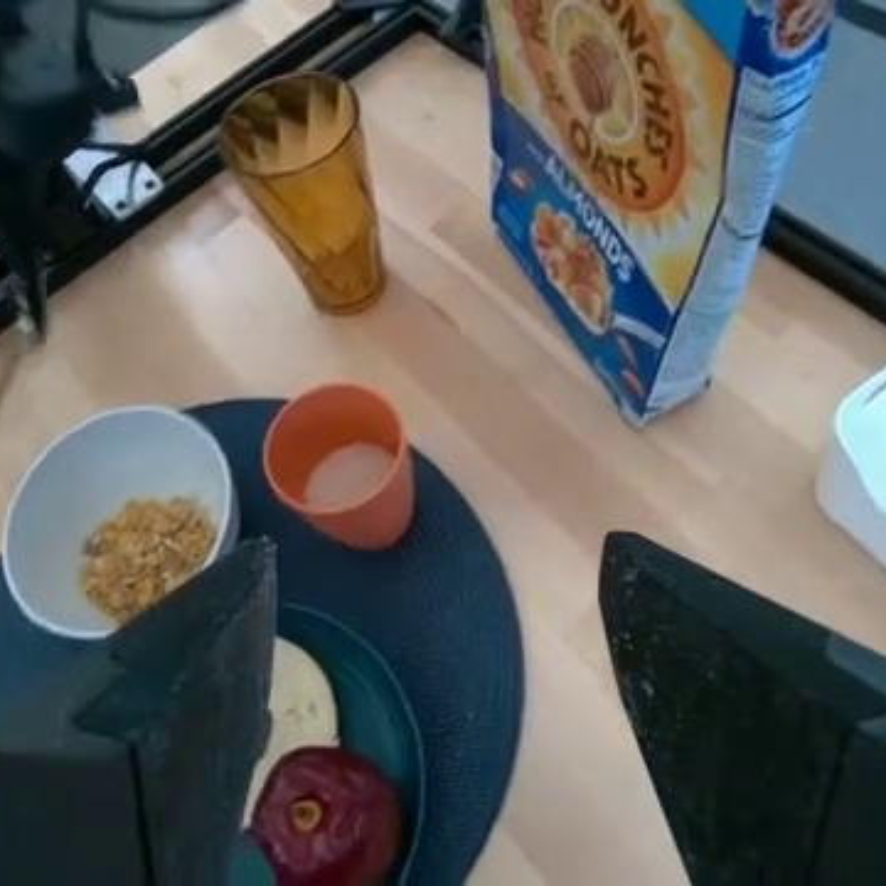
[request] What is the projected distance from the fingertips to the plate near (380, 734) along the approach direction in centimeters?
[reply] 26.8 cm.
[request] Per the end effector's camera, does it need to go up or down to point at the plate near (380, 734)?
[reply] Down.
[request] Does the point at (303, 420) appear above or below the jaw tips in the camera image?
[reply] Above.
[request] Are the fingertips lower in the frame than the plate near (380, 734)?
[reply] No.
